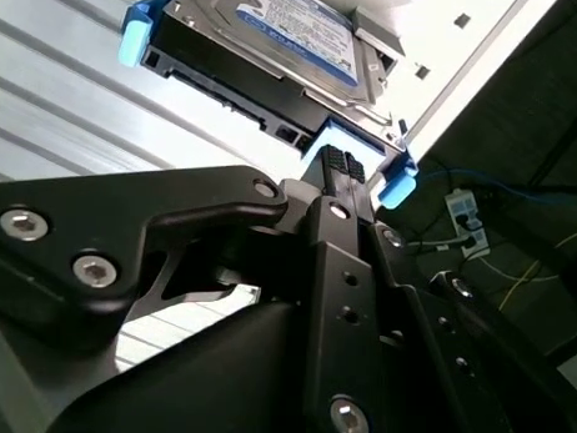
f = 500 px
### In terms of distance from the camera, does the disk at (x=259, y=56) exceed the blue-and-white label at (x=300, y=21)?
no

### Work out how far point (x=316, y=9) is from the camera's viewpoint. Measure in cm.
27 cm

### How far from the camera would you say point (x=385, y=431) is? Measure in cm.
7 cm

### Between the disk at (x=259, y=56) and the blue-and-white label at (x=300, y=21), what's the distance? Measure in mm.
71 mm

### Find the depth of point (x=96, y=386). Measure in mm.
64 mm

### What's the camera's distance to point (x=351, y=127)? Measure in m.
0.18 m

